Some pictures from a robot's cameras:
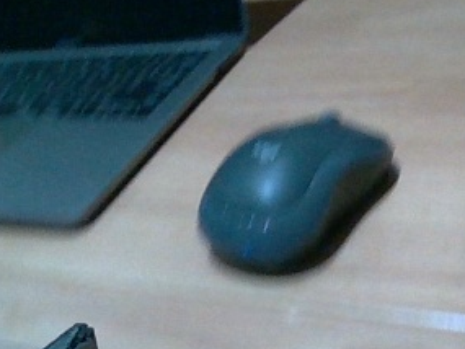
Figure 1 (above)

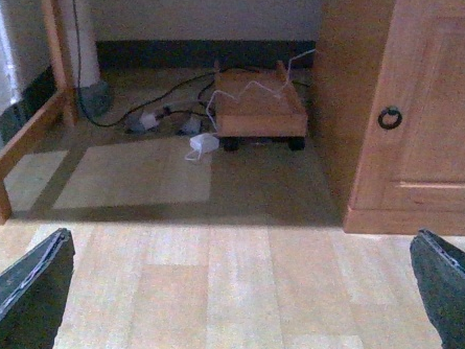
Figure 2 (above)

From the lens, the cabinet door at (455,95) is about 73.6 cm away.
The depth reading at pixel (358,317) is 73.4 cm.
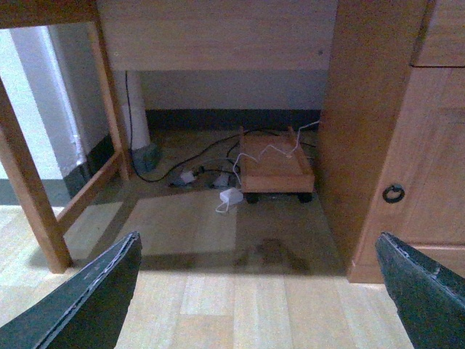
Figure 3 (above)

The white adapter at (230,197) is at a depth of 100.4 cm.
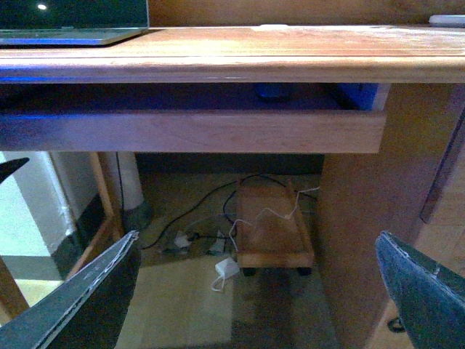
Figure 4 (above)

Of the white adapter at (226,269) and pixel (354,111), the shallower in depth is pixel (354,111).
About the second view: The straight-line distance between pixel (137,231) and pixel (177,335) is 26.4 cm.
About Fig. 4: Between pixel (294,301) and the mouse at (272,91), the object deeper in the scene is pixel (294,301).
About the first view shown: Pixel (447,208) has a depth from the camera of 26.8 cm.
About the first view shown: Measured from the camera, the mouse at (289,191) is 25.1 cm away.
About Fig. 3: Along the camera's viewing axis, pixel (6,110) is 57.5 cm out.
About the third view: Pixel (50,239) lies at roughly 72.2 cm from the camera.
